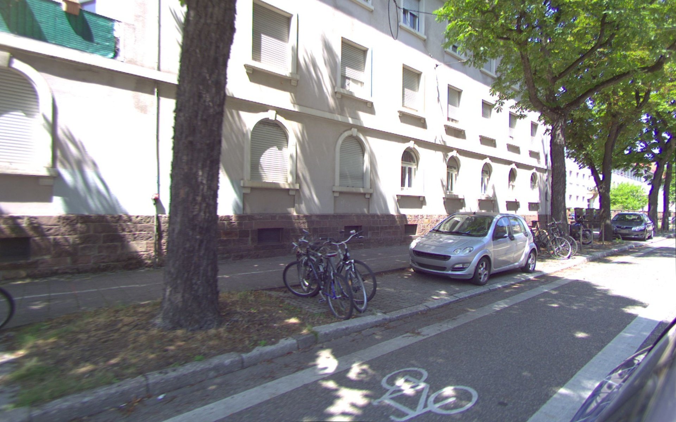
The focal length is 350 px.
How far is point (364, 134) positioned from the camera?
1177 cm

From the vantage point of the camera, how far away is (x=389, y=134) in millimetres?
12587

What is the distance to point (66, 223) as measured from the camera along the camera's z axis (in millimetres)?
6578

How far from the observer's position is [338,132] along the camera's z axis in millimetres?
11022

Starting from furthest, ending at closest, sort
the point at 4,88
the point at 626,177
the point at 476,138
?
1. the point at 626,177
2. the point at 476,138
3. the point at 4,88

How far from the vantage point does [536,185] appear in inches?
853

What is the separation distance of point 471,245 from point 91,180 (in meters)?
7.66

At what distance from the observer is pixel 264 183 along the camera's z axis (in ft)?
30.5

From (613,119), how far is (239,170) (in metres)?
16.1

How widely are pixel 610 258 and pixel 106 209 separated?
14.5 metres

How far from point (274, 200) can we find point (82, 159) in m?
4.35

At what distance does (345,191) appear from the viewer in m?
11.3

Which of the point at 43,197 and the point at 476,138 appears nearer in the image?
the point at 43,197

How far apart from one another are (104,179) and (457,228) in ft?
26.9

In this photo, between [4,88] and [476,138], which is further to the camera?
[476,138]

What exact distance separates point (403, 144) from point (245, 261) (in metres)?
7.40

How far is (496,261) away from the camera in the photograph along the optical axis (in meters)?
7.49

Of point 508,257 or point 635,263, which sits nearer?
point 508,257

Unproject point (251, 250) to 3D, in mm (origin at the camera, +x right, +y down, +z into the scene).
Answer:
(-2115, 1098, 9066)

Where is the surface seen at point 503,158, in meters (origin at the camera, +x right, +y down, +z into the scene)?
(8.97, -2.45, 18.42)

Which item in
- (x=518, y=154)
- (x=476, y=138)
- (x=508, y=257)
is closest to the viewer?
(x=508, y=257)

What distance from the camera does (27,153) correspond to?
6.38 meters

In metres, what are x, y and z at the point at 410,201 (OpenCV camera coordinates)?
(2.97, -0.20, 13.42)
